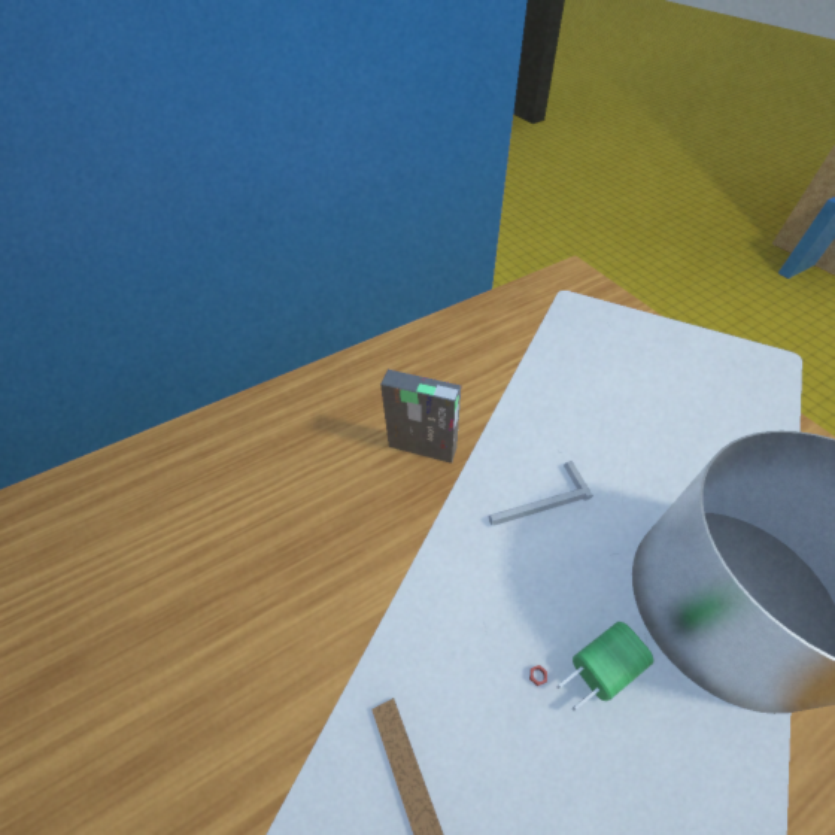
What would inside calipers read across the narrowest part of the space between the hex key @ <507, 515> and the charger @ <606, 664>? 9 centimetres
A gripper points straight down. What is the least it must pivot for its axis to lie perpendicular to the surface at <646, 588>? 90°
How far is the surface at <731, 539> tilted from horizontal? 0°
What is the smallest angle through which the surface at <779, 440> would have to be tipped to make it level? 89°
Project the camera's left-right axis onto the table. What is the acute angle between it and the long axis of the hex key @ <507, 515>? 17°
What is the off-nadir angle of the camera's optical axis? 38°
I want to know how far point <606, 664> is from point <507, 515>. 11 centimetres
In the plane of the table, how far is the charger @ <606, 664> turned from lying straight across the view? 32°
